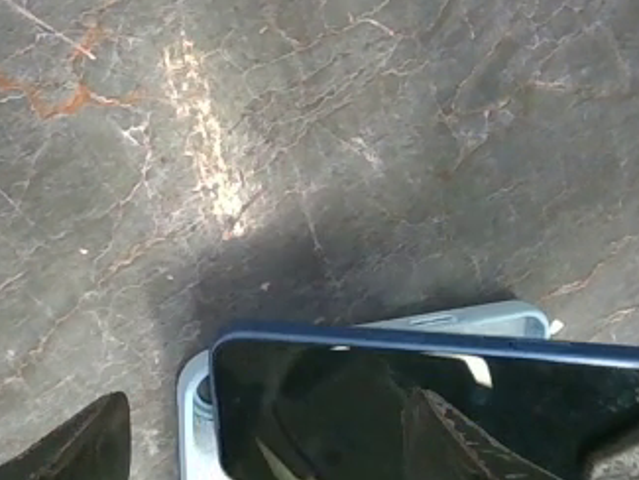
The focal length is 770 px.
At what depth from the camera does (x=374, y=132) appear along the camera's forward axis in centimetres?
26.7

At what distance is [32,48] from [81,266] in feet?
0.214

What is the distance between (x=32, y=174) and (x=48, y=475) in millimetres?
144

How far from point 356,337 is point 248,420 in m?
0.047

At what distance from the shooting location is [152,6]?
22.5cm

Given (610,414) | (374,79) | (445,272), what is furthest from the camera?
(445,272)

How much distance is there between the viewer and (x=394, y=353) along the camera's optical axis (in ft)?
0.736

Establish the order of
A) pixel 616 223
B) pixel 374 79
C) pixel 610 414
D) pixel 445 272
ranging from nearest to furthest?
pixel 610 414, pixel 374 79, pixel 445 272, pixel 616 223

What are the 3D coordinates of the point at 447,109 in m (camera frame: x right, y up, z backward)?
(0.044, 0.045, -0.277)

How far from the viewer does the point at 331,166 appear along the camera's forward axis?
0.865ft

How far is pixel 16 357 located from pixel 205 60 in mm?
109

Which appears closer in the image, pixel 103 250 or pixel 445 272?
pixel 103 250

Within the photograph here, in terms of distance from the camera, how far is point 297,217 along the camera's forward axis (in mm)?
263

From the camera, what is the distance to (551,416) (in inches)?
8.93

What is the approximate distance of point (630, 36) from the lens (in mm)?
302

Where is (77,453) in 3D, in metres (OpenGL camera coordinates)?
(-0.035, -0.030, -0.106)

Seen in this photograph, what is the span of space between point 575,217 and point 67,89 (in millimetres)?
201

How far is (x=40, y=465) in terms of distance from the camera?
100 mm

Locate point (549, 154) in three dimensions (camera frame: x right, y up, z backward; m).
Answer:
(0.087, 0.032, -0.302)

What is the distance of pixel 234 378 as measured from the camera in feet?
0.786

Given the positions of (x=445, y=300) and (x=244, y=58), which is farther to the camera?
(x=445, y=300)

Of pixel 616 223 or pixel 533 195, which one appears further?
pixel 616 223

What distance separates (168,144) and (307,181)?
4.9 centimetres
